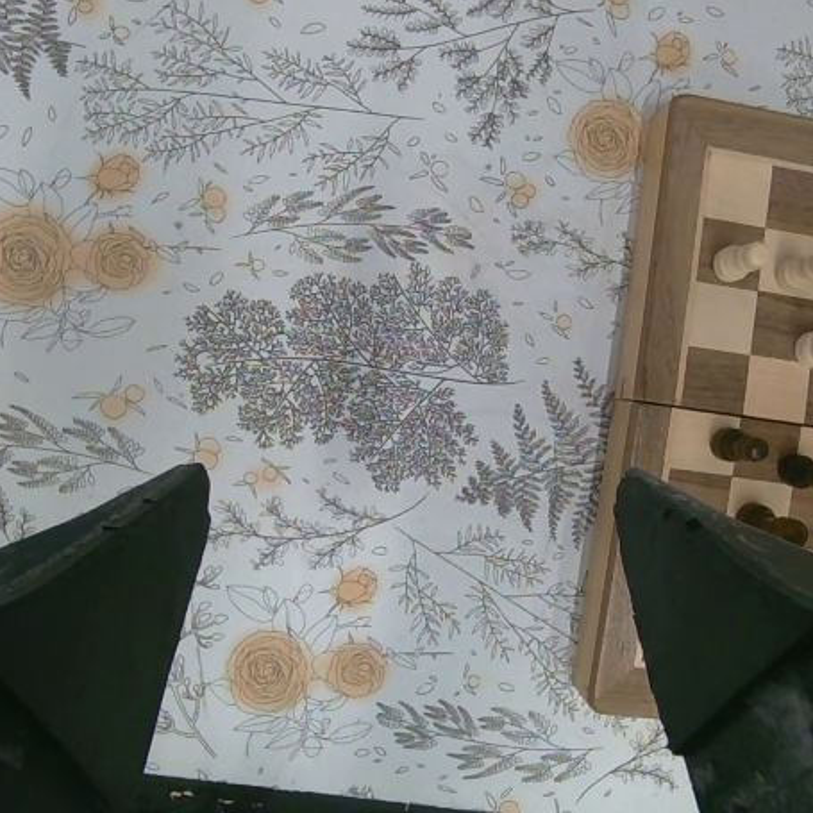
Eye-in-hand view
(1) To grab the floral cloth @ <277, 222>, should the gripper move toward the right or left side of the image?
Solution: left
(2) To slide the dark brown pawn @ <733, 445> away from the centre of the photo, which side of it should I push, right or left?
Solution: left
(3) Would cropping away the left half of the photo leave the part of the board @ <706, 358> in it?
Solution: yes
